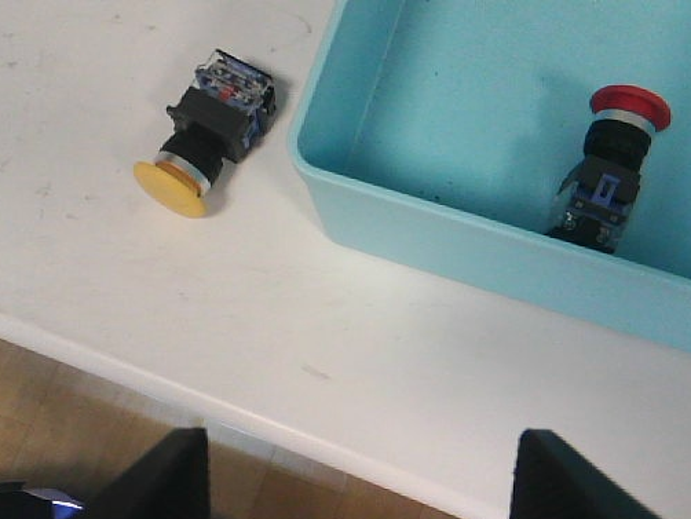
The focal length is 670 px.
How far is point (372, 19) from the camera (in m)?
0.306
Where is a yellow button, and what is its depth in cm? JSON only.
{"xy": [164, 182], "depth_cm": 31.7}
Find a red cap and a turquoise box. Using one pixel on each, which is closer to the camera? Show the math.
Red cap: at (635, 99), depth: about 31.4 cm
Turquoise box: at (442, 123), depth: about 35.3 cm
Depths: 31.4 < 35.3
Closer to the camera: red cap
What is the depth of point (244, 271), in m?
0.340
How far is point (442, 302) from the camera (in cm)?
33.9
